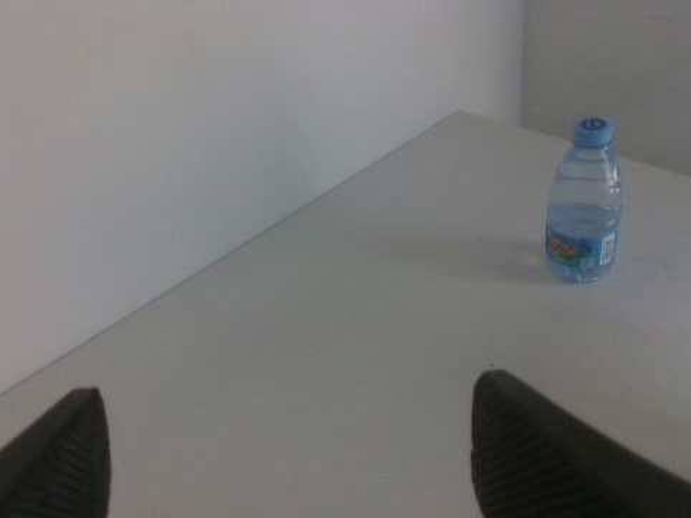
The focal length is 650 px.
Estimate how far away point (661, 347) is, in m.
0.564
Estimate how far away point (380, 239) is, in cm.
76.4
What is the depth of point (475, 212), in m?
0.763
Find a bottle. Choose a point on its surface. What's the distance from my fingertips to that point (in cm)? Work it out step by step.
Where the fingertips would meet: pixel (302, 418), depth ≈ 11.9 cm
Bottle: pixel (583, 205), depth ≈ 59.2 cm
Forward = object depth - fingertip depth = 59.2 - 11.9 = 47.3 cm
Right of the fingertips ≈ 26.9 cm
Down from the fingertips ≈ -8.0 cm
Straight-line distance = sqrt(forward^2 + right^2 + down^2) = sqrt(47.3^2 + 26.9^2 + (-8.0)^2) = 55.0 cm
